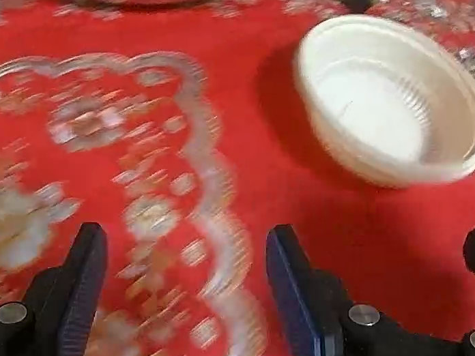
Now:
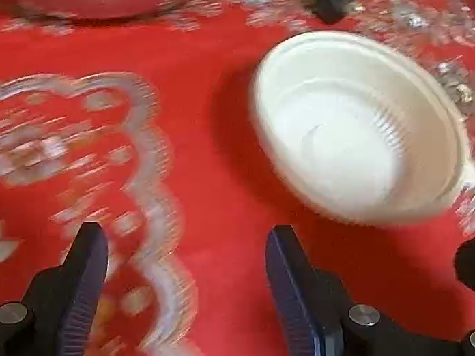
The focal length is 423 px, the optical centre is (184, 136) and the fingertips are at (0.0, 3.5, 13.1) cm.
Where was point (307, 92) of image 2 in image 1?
[344, 69]
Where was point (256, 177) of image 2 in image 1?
[301, 143]
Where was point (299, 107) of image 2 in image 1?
[338, 81]
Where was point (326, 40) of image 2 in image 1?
[358, 23]
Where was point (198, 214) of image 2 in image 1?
[249, 175]
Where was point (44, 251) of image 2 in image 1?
[105, 210]
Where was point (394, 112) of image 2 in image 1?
[421, 90]
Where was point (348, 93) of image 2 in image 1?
[379, 72]
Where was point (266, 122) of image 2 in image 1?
[312, 89]
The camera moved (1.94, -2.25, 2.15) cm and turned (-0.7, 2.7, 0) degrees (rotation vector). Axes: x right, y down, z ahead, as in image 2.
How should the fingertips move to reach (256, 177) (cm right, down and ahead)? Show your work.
Same point in image 1: (301, 143)
Lens distortion: small
With the camera's turn undone = (301, 143) rotated by (0.7, -2.7, 0) degrees = (280, 138)
Disparity in y = 138 - 177 = -39 px
Pixels from centre = 138 - 136 = 2 px
Depth = (focal length × move down - pixels from centre × move ahead) / disparity = (423 × (-2.25) - 2 × 2.15) / (-39) = (-951.75 - 4.3) / (-39) = -956.05 / (-39) = 24.5 cm
Right of the camera = (x - centre x) × depth / focal length = (256 - 184) × 24.5 / 423 = 4.2 cm
Down from the camera = (y - centre y) × depth / focal length = (177 - 136) × 24.5 / 423 = 2.4 cm
Offset = (right, down, depth) - fingertips = (4.2, 2.4, 24.5) - (0.0, 3.5, 13.1) = (4.2, -1.1, 11.4) cm
Would closing now pinch that exact spot? no
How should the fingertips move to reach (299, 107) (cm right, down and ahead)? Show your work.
Same point in image 1: (338, 81)
Lens distortion: too large to triangulate
Estimated depth ≈ 28.1 cm
Right of the camera ≈ 7.9 cm
Down from the camera ≈ -2.0 cm
Offset = (right, down, depth) - fingertips = (7.9, -2.0, 28.1) - (0.0, 3.5, 13.1) = (7.9, -5.5, 15.0) cm
Would closing now pinch that exact spot? no
